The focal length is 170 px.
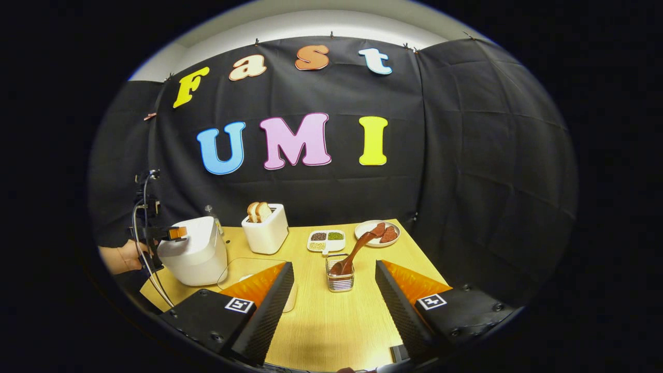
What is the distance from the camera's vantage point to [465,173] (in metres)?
0.65

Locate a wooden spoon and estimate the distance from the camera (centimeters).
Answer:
(363, 239), 41.0 centimeters

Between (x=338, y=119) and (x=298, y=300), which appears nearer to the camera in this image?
(x=298, y=300)

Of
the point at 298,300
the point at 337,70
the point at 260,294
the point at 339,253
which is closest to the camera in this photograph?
the point at 260,294

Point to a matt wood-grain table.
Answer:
[331, 321]

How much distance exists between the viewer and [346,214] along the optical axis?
0.95 m

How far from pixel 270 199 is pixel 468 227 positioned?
1113 millimetres

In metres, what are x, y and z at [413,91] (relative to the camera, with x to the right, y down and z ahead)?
(0.521, -0.711, 0.781)

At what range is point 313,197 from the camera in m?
0.91

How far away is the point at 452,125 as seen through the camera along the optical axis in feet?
2.20

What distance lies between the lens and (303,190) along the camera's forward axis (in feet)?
2.93

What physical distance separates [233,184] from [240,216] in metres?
0.23

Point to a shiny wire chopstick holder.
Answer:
[340,281]

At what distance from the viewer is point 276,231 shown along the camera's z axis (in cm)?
64.4

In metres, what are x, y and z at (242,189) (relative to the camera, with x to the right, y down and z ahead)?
(-0.517, -0.005, 0.864)

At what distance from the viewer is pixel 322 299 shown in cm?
38.2

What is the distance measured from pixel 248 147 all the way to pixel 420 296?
3.139 feet

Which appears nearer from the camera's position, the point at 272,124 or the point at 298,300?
the point at 298,300

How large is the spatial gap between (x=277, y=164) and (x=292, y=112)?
32.7cm

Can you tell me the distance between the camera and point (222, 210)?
0.88 meters
